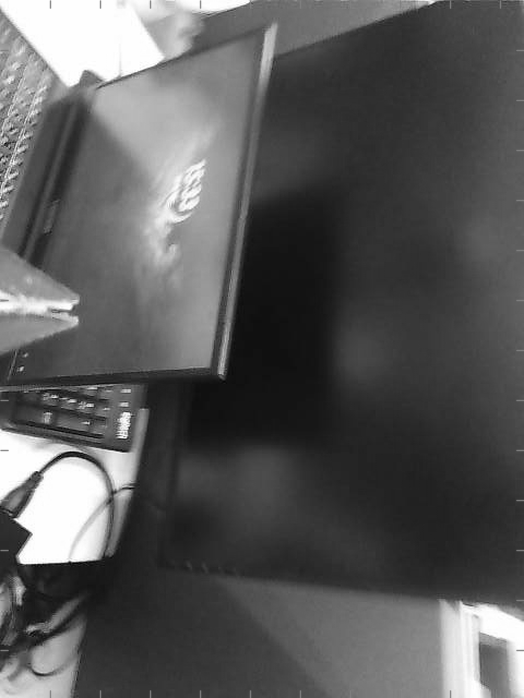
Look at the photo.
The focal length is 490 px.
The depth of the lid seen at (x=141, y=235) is 17 inches.
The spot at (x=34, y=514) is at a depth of 20 inches.
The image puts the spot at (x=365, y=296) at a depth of 18 inches.
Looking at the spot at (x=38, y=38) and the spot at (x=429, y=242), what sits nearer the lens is the spot at (x=429, y=242).
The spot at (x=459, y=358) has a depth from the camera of 16 inches.
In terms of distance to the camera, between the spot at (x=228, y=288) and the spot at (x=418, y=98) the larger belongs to the spot at (x=418, y=98).
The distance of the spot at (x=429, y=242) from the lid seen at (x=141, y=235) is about 10 inches.
